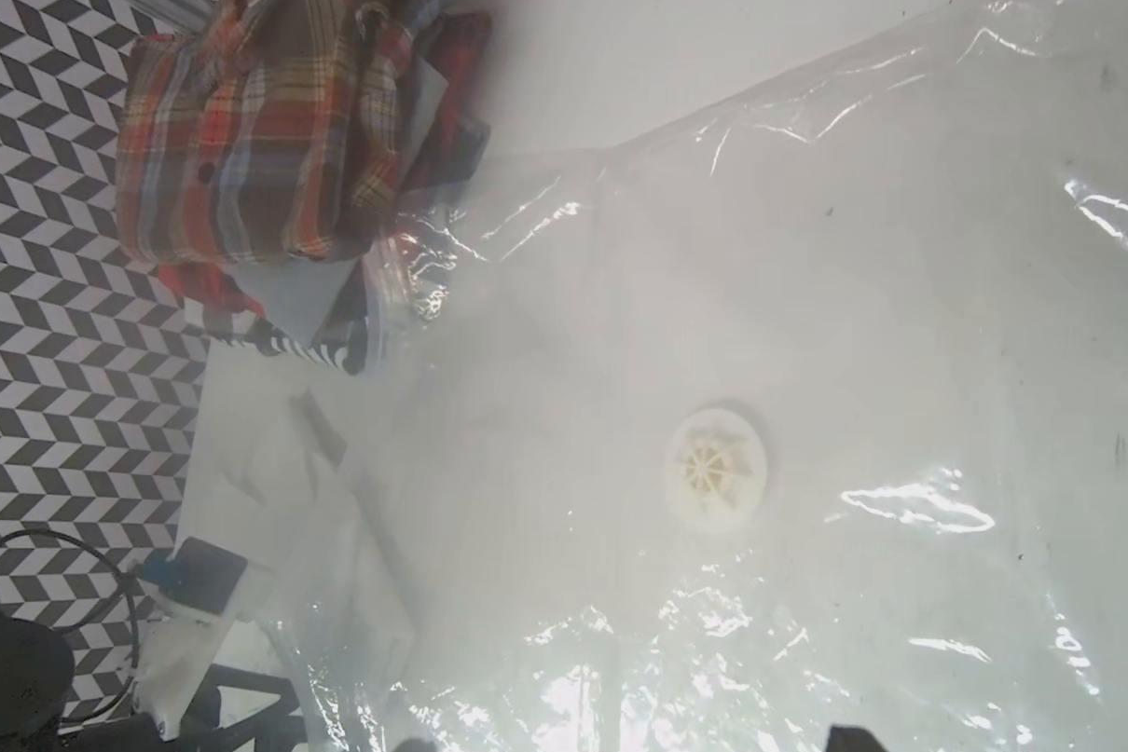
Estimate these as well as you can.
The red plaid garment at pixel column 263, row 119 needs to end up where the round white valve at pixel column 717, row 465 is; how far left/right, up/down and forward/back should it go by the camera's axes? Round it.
0.25 m to the right, then 0.19 m down, then 0.09 m back
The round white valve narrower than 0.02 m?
no
